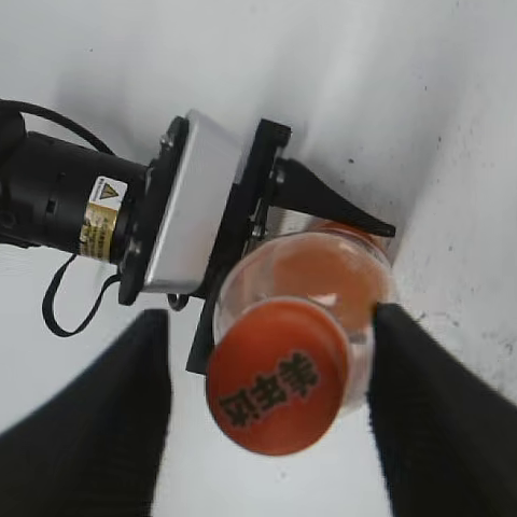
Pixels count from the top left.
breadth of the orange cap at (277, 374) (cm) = 2.9
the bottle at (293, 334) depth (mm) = 116
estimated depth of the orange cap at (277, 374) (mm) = 113
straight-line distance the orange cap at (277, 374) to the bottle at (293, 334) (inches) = 0.4
